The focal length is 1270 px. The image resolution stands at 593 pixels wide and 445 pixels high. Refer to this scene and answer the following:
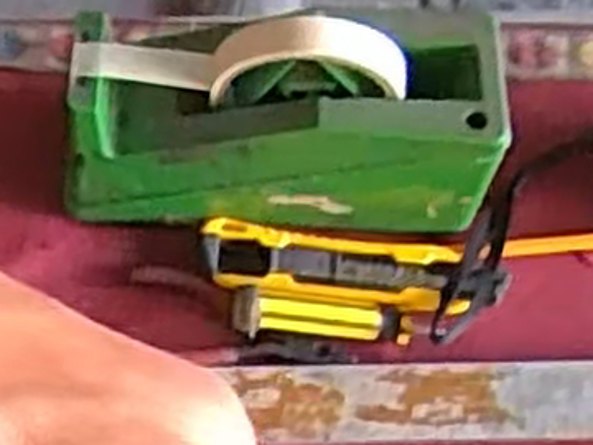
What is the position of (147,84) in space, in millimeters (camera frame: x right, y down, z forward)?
(-68, -63, 578)

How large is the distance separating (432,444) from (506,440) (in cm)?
3.4

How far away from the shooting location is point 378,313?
618 mm

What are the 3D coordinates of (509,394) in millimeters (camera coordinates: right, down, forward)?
(99, 80, 606)

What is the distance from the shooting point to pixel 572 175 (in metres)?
0.66

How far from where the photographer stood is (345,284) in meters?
0.62

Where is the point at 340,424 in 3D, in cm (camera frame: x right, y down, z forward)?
(2.0, 9.3, 59.1)

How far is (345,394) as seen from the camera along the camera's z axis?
597mm

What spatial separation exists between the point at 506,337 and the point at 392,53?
15.7 cm

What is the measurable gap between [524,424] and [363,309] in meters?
0.09

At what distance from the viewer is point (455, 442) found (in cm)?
59.7

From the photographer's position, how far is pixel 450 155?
0.58 meters

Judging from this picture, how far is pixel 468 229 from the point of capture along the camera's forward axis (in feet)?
2.12

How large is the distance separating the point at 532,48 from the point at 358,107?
6.69 inches

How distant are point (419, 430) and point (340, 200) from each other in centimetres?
11.4

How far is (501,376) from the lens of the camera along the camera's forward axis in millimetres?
610

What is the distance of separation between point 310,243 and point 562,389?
0.14m

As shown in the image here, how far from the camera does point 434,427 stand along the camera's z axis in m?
0.60
